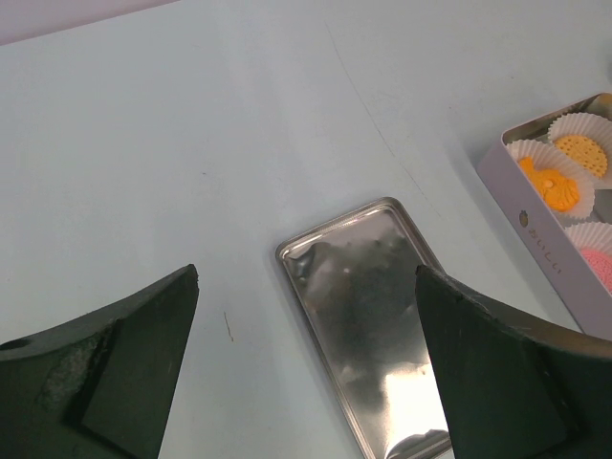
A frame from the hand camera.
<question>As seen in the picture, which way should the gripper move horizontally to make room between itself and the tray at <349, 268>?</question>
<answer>left</answer>
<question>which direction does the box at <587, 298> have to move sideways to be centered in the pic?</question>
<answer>left</answer>
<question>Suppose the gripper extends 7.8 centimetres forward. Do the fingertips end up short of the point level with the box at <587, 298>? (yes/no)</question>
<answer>no</answer>
